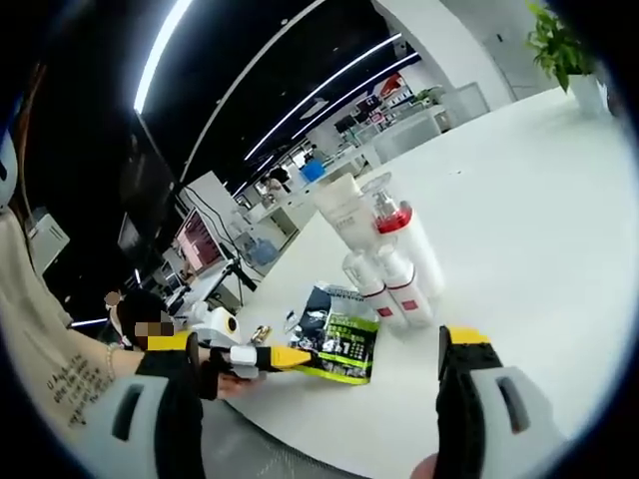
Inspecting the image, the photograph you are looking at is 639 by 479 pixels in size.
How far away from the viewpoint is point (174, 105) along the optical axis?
1829 millimetres

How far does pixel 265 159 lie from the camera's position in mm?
5221

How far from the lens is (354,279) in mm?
203

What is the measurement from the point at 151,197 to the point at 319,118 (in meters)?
5.301

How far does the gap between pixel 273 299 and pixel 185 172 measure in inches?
170.35

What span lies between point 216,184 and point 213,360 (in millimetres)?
4741

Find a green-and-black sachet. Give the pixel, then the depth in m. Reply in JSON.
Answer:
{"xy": [339, 334], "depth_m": 0.246}

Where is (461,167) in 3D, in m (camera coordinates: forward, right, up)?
(0.444, 0.388, 0.193)

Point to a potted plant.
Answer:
[567,49]

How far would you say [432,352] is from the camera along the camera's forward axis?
17.4 cm

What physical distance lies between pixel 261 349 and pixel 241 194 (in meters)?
5.660

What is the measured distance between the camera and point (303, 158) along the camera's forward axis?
5.260 meters

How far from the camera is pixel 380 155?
3.742 ft

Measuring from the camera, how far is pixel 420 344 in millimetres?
193

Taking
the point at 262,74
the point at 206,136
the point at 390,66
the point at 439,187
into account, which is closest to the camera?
the point at 439,187

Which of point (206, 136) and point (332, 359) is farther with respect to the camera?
point (206, 136)

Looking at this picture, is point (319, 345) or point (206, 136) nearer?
point (319, 345)

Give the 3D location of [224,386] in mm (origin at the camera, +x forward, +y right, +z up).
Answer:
(210, -126, -199)

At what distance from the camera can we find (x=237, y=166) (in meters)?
5.091
